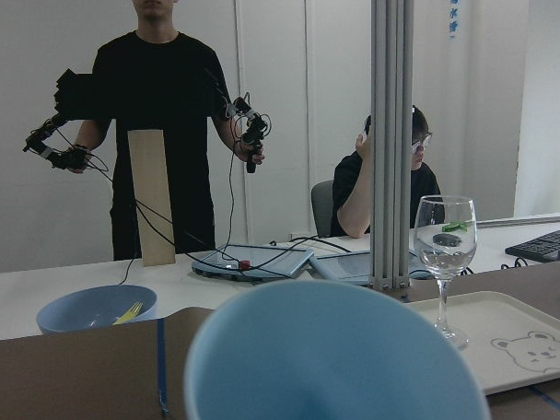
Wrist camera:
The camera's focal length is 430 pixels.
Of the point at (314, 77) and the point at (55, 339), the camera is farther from the point at (314, 77).
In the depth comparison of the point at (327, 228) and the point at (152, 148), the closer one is the point at (152, 148).
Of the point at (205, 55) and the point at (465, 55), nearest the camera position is the point at (205, 55).
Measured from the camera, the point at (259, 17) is 244 cm away.
